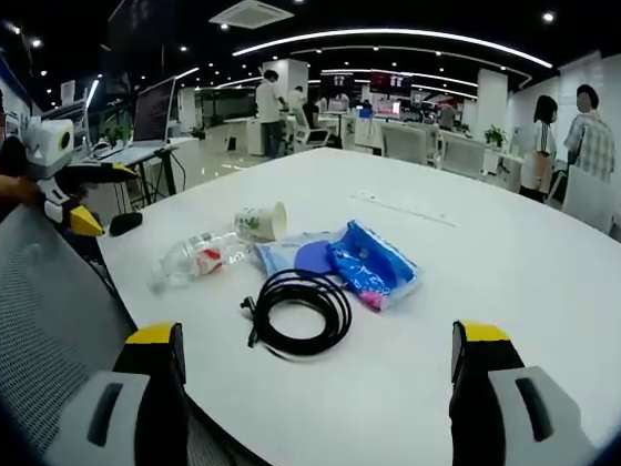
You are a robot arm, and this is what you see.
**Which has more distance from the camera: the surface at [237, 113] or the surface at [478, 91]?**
the surface at [237, 113]

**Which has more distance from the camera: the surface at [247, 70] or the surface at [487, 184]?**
the surface at [247, 70]

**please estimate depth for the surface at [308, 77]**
5.36 m

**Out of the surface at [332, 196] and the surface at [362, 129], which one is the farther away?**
the surface at [362, 129]

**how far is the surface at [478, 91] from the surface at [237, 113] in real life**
5.86 m

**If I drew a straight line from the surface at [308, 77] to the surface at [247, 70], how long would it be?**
1.67 m

